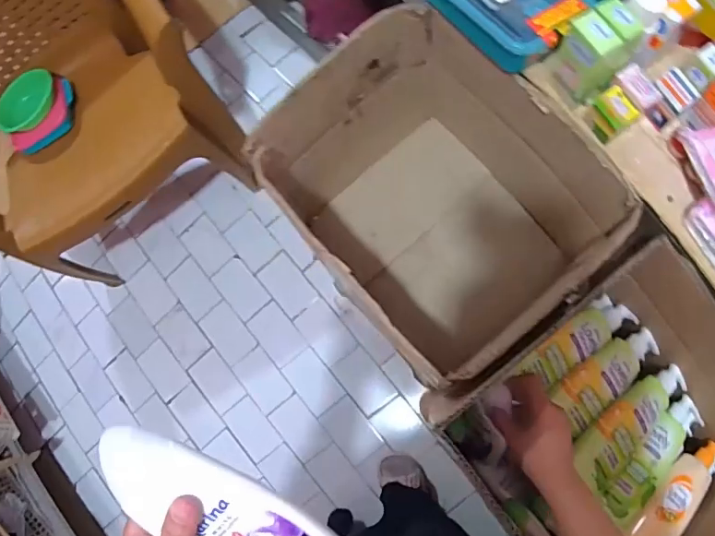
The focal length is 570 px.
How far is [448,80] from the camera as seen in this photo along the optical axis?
29.80 inches

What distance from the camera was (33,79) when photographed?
1.061 meters

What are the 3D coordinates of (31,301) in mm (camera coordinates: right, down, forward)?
(-945, 77, 1443)

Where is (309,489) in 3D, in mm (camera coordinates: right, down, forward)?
(-112, 516, 1245)

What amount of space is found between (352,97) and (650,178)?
37.2 centimetres

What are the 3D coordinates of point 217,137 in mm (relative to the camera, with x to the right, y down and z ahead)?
(-268, -256, 1056)

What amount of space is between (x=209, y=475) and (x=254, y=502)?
3.3cm

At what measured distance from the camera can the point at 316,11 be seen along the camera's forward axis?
1.199 metres

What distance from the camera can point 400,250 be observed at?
88.6 cm

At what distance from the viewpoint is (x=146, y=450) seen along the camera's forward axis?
293 mm

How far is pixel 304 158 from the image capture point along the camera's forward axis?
0.735 meters

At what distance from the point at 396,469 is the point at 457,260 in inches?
23.14

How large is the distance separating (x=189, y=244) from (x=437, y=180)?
2.519ft

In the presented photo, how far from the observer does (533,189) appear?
2.619 feet

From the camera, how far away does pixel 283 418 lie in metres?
1.305

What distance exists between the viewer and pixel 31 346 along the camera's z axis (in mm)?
1422
